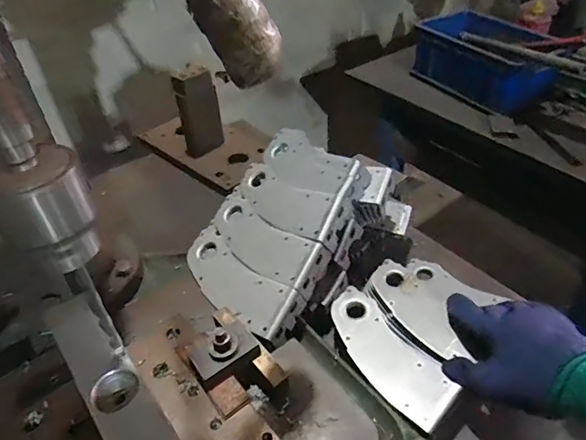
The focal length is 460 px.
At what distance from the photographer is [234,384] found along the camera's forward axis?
0.430 m

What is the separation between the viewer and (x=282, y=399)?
1.454ft

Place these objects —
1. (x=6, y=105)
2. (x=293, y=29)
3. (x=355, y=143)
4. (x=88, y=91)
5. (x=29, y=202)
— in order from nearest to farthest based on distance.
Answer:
(x=6, y=105) → (x=29, y=202) → (x=88, y=91) → (x=293, y=29) → (x=355, y=143)

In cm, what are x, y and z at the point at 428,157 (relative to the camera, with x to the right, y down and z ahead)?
(37.1, -17.0, 123.5)

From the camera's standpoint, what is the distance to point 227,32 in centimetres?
28.0

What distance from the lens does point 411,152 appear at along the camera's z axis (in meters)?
1.251

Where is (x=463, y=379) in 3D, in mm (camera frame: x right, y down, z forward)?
(172, 160, 463)

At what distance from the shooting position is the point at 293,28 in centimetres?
147.9

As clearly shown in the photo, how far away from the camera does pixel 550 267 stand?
4.782 ft

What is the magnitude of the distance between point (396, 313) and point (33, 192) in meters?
0.421

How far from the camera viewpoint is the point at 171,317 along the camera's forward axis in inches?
20.26

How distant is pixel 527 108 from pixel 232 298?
0.732 meters

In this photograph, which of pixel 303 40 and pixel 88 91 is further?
pixel 303 40

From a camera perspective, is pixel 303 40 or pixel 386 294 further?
pixel 303 40

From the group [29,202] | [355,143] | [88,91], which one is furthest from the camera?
[355,143]

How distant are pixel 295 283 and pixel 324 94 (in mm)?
1295

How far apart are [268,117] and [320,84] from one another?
0.921 feet

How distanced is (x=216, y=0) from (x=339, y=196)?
0.314 m

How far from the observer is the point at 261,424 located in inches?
16.05

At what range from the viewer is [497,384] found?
42.7cm

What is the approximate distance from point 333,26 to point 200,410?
139.6cm

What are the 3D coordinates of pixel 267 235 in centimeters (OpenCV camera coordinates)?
(-3.1, 1.9, 56.7)
